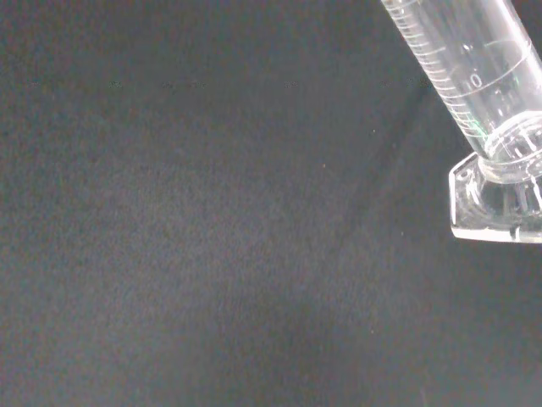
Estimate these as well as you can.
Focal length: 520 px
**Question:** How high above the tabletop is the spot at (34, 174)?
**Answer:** 0 mm.

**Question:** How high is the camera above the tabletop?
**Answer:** 281 mm.

